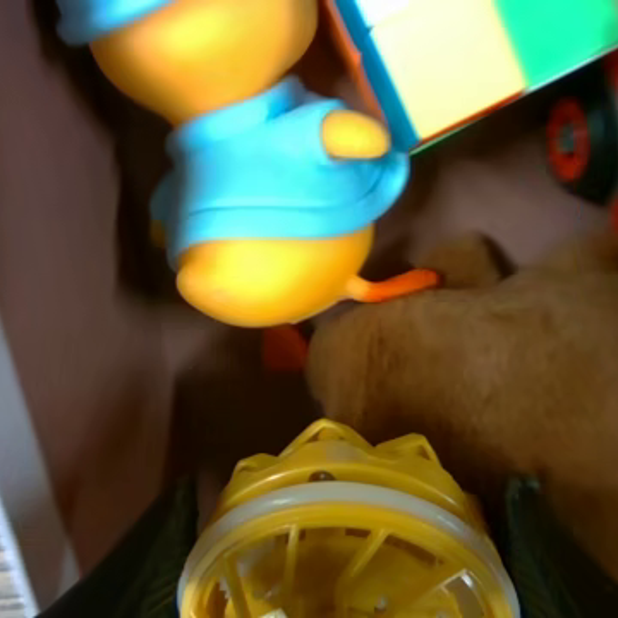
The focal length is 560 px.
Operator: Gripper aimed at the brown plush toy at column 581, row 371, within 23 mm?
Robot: no
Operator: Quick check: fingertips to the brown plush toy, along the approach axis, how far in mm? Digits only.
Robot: 22
